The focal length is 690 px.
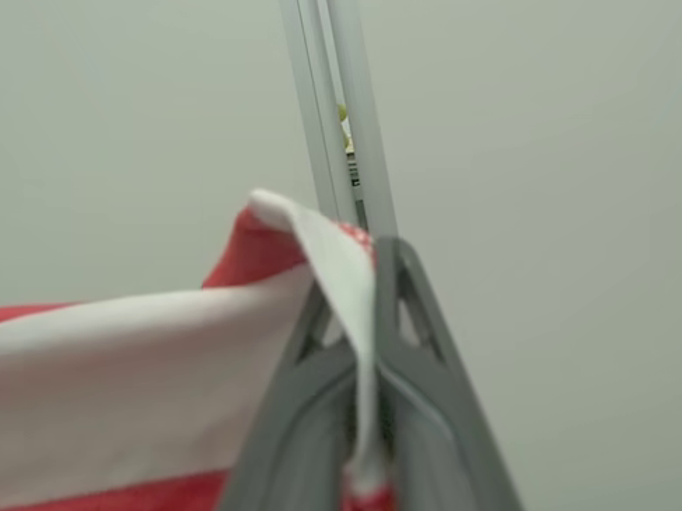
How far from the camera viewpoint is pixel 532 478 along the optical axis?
703 millimetres

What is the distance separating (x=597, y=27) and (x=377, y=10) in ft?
0.722

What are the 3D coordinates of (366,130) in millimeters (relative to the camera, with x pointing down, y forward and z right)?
(-132, 715, 27)

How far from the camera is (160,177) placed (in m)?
0.779

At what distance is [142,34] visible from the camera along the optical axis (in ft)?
2.519

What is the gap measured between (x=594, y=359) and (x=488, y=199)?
0.190m

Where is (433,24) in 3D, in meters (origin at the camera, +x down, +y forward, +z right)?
(-0.236, 0.682, 0.094)

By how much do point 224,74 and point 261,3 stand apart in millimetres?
86

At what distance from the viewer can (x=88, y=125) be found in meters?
0.797

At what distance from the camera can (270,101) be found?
0.735 meters

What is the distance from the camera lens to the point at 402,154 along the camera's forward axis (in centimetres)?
70.7

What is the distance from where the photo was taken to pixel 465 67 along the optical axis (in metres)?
0.679

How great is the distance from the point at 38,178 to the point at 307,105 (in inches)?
13.44

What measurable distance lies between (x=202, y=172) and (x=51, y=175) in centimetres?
19.3

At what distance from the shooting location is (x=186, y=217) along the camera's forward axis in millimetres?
776

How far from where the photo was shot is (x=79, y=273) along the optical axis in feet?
2.689

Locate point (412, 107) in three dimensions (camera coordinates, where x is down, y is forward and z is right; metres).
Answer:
(-0.154, 0.698, 0.074)

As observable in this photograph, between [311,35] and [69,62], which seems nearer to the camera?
[311,35]

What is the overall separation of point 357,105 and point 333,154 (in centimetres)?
5.7
